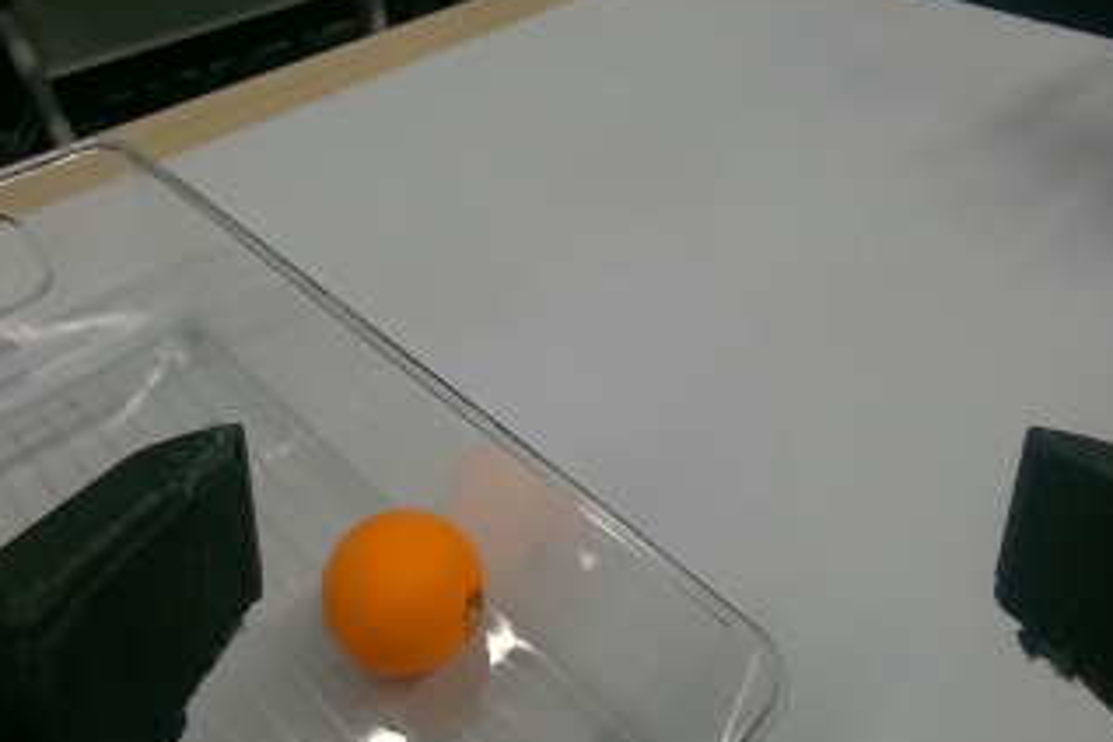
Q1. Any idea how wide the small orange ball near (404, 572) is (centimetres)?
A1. 3.9 centimetres.

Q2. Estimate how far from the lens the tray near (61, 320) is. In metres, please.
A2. 0.279 metres.

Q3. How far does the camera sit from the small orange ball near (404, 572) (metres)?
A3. 0.182 metres.

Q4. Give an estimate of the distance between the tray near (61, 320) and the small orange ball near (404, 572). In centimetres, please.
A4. 19.0 centimetres.

